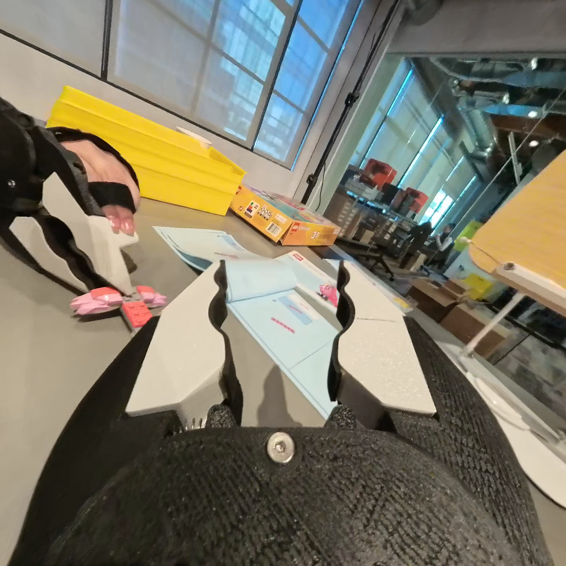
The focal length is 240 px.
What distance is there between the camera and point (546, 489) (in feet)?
0.763

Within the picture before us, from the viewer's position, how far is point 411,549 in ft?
0.124

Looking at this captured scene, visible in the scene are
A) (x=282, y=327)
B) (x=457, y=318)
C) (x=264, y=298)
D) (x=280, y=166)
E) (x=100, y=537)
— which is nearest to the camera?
(x=100, y=537)

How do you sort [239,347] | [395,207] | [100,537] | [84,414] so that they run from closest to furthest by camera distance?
[100,537]
[84,414]
[239,347]
[395,207]

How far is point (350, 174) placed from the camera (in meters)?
3.740

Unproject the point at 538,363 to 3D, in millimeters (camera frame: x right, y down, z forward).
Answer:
(3515, 1109, 3267)

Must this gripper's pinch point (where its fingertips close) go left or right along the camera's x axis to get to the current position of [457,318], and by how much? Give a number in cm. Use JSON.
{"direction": "right", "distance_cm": 177.9}

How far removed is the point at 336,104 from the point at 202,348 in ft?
13.357

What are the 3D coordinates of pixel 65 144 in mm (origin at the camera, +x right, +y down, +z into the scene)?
(-187, -119, 204)

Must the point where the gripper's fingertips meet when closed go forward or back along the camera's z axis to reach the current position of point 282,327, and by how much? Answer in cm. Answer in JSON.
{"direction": "forward", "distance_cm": 12.3}

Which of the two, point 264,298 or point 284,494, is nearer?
point 284,494

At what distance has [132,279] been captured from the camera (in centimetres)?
23.9

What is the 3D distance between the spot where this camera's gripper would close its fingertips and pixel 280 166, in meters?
3.631

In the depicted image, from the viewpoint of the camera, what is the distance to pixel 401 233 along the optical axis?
4629mm

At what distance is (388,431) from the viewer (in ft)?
0.198

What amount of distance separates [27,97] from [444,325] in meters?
4.206

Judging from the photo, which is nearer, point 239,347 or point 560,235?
point 239,347

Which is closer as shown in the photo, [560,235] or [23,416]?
[23,416]

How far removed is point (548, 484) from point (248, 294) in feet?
1.202

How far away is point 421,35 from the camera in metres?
2.597

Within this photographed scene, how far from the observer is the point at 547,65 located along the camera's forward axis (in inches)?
94.12

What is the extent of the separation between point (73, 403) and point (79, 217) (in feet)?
0.425

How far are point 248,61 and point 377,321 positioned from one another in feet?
11.334

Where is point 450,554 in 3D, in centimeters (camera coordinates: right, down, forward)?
(2.6, 4.3, 3.7)

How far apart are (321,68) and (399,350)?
398.3 centimetres

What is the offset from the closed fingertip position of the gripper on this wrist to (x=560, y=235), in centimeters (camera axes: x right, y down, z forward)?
(36.5, -4.8, 15.8)

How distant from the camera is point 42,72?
71.06 inches
